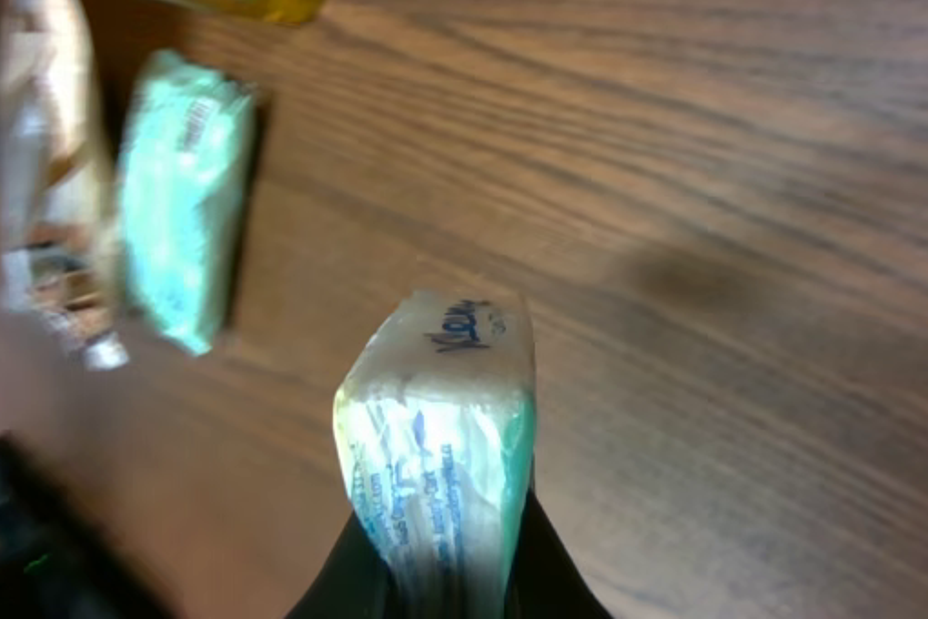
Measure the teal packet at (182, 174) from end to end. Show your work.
Actual span ≈ 13.0 cm
Edges: (160, 332), (198, 66)
Span in the image = √((198 − 160)² + (332 − 66)²) = 269 px
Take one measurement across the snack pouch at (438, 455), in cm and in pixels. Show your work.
Actual span ≈ 2.2 cm
Edges: (339, 455), (532, 455)
Span in the image = 532 − 339 = 193 px
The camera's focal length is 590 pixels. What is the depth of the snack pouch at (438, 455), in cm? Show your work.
Depth = focal length × actual span / span in the image = 590 × 2.2 / 193 = 6.7 cm
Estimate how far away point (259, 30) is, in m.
0.263
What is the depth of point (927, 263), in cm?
14.6
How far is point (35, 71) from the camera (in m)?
0.266
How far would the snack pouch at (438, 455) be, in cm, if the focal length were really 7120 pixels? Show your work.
Depth = focal length × actual span / span in the image = 7120 × 2.2 / 193 = 81.2 cm
